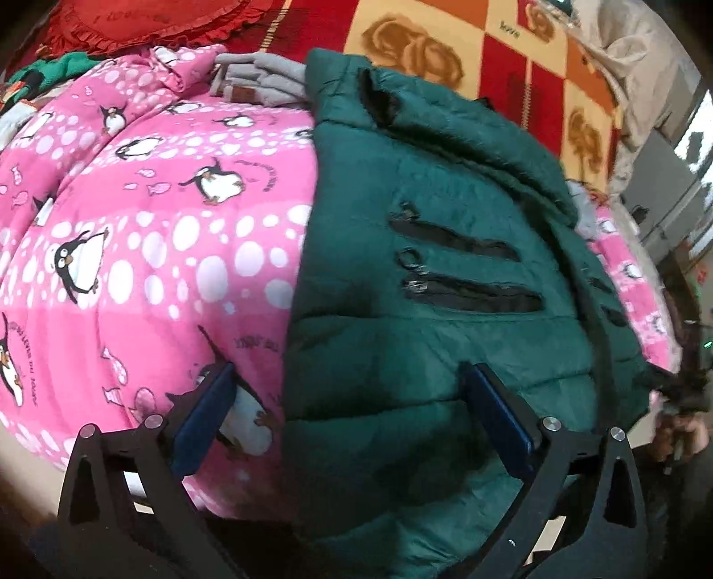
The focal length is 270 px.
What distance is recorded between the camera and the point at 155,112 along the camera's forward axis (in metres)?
0.229

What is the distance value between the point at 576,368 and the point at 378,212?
0.168m

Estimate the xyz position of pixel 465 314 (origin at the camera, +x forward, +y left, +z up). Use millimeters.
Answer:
(129, -56, -11)

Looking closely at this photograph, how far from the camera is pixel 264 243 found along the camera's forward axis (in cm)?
13.8

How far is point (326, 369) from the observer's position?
9.7 centimetres

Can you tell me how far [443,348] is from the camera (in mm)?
113

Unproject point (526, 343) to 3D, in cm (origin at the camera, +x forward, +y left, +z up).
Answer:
(13.1, -9.8, -2.9)

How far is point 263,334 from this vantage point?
0.116 metres

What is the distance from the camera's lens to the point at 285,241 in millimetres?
140

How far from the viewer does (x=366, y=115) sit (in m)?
0.233

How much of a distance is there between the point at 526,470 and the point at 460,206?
0.584 feet

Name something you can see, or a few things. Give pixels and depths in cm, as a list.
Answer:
- dark green quilted puffer jacket (424, 276): 13.4 cm
- folded grey garment (263, 83): 28.0 cm
- pink penguin-print fleece blanket (147, 232): 12.5 cm

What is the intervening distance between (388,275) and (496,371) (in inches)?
2.81

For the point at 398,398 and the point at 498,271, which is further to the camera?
the point at 498,271

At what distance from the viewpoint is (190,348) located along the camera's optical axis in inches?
4.21

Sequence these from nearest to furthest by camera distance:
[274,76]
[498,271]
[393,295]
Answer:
[393,295], [498,271], [274,76]

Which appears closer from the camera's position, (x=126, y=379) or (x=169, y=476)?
(x=169, y=476)
